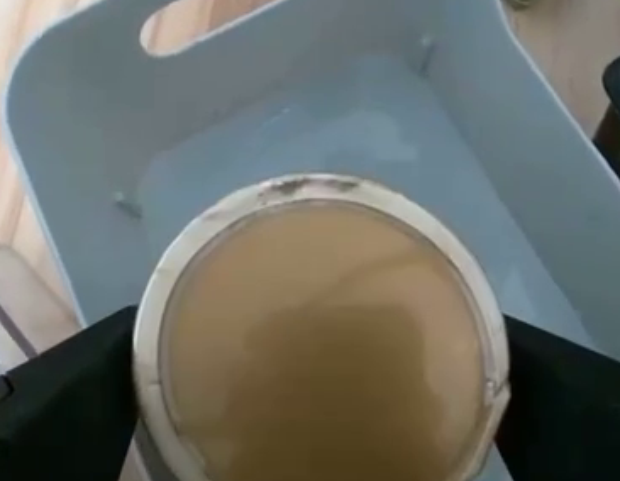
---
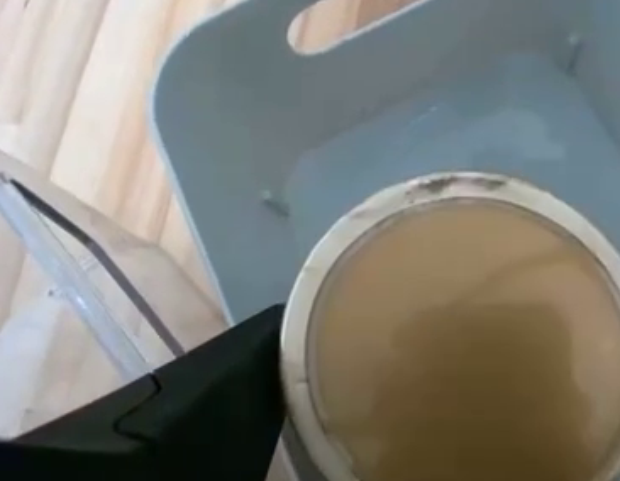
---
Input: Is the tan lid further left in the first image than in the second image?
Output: yes
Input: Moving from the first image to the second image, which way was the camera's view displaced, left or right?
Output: left
